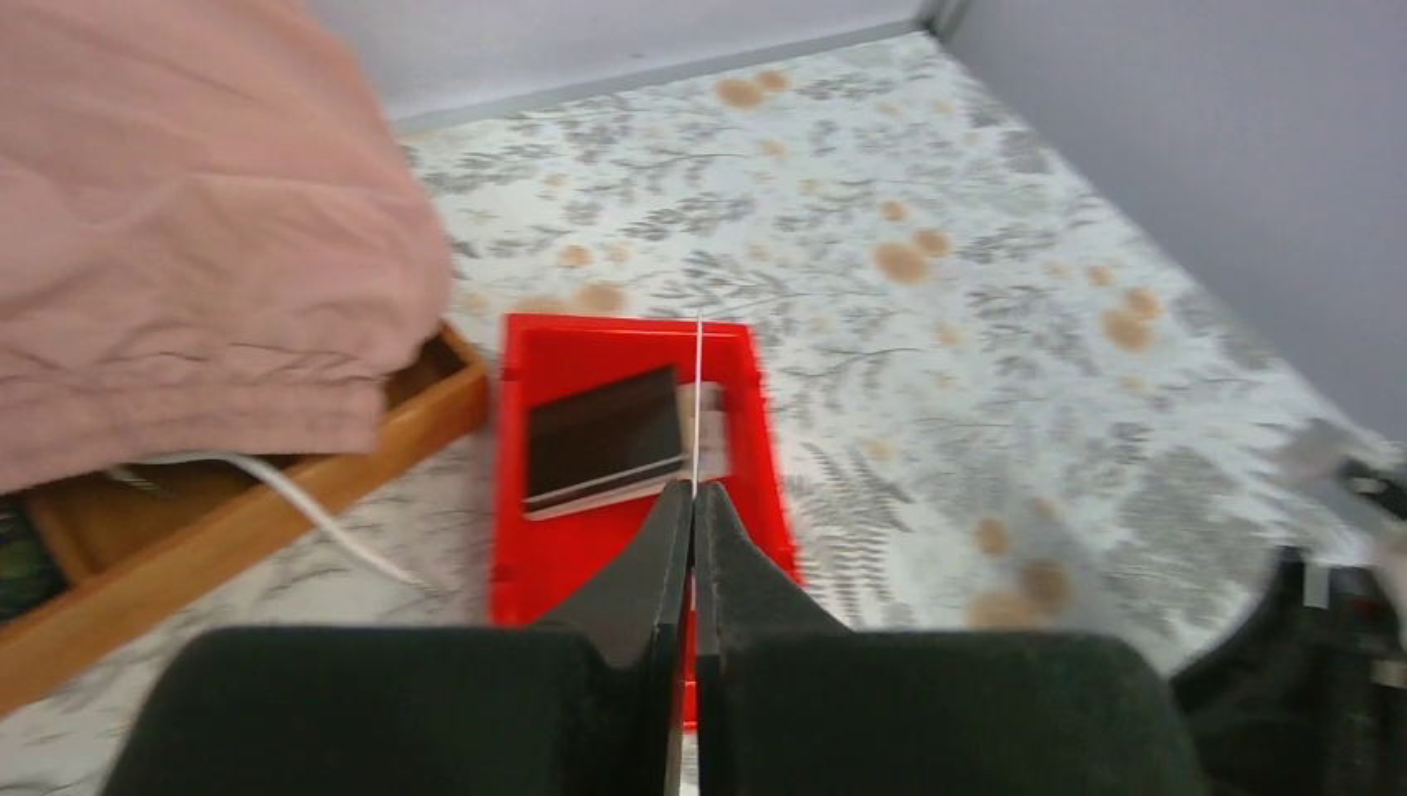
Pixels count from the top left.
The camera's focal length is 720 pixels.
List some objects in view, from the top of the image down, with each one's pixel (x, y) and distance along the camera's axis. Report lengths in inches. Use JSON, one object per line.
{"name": "pink cloth", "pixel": [216, 234], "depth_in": 10.8}
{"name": "black smartphone", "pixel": [614, 436], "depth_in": 13.5}
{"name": "white cable", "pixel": [262, 471], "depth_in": 11.4}
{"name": "wooden box", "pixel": [130, 558], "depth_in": 10.4}
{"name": "red tray", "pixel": [536, 564], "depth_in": 13.6}

